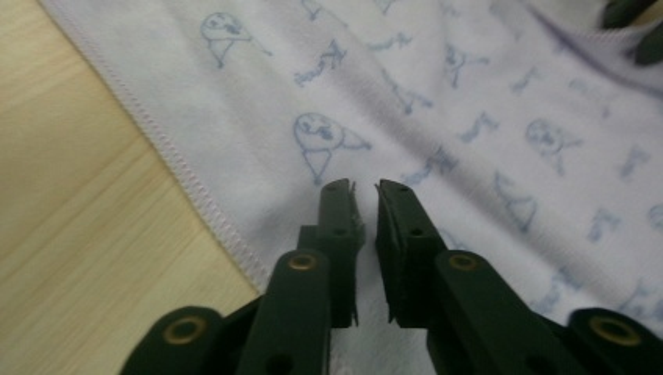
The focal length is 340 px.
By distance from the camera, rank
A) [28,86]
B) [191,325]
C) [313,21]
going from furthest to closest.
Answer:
[313,21]
[28,86]
[191,325]

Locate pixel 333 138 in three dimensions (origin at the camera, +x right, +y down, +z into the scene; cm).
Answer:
(0.1, -1.8, 12.2)

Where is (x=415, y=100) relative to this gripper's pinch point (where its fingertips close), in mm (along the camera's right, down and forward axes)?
(28, -47, 40)

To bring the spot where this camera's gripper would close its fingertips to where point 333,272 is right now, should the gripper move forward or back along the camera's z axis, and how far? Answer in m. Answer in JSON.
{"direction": "back", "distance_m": 0.038}

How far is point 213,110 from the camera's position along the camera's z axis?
0.366 ft

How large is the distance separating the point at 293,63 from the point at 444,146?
71mm

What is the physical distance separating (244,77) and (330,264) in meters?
0.083

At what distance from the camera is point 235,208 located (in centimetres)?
9.4

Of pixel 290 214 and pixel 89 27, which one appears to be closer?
pixel 290 214

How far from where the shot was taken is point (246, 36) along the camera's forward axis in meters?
0.140

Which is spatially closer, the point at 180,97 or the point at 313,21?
the point at 180,97

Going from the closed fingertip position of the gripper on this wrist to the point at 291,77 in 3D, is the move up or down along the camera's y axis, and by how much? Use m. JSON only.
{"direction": "up", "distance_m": 0.052}

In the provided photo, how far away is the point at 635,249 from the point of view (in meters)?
0.144

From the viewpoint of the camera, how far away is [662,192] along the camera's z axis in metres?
0.172

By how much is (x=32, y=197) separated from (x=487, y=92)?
190mm

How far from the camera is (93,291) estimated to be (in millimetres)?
92

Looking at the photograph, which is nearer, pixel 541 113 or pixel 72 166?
pixel 72 166

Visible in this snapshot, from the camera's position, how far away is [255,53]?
0.137 m

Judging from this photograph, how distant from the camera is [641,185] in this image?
6.77 inches

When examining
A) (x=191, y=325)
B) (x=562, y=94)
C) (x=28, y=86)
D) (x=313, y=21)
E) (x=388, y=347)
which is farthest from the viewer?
(x=562, y=94)

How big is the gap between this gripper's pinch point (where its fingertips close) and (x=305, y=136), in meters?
0.031

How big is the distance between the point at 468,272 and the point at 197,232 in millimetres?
67

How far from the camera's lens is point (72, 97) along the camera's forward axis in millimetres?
118

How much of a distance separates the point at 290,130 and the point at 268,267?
4.8 cm

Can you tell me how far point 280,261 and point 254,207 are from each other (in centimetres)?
3.1

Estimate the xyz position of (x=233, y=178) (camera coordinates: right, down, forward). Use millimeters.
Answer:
(-28, -3, 99)

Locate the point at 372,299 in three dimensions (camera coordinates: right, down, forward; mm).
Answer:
(11, 31, 94)
